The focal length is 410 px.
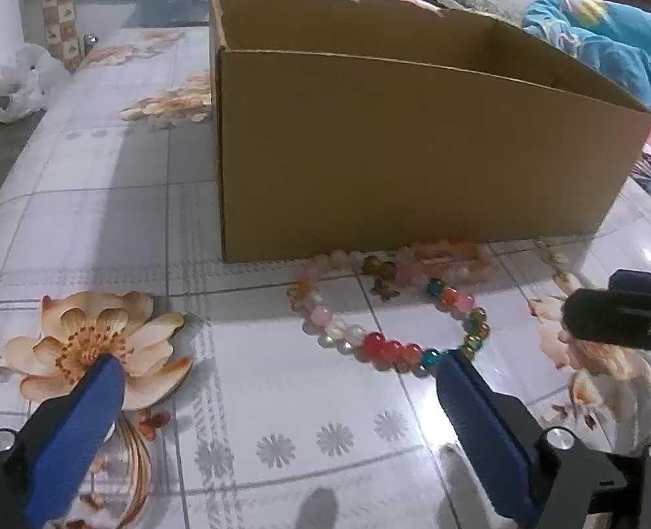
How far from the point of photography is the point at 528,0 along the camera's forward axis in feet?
6.68

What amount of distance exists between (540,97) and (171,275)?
206mm

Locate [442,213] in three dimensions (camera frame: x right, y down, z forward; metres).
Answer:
(0.065, -0.027, 0.217)

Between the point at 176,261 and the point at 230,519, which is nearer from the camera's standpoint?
the point at 230,519

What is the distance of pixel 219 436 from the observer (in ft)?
0.47

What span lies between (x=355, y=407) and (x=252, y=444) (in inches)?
1.77

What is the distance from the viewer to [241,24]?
11.51 inches

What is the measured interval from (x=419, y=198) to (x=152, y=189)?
16.4cm

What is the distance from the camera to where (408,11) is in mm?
320

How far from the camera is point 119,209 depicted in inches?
8.76

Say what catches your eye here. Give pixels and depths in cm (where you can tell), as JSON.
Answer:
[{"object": "multicoloured bead bracelet", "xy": [383, 321]}, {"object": "cardboard box", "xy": [411, 150], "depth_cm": 17.8}, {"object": "glossy table covering", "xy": [120, 196], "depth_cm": 23.1}]

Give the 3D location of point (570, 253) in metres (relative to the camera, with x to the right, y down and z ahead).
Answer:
(0.178, -0.007, 0.256)

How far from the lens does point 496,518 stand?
0.429ft

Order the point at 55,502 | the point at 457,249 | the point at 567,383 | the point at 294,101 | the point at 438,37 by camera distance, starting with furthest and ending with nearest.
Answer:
the point at 438,37 → the point at 457,249 → the point at 567,383 → the point at 294,101 → the point at 55,502

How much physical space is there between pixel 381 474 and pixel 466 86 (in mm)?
162

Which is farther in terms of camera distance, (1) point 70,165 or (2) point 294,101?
(1) point 70,165

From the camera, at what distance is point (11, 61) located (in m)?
1.19

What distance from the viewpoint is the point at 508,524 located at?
12.9 cm
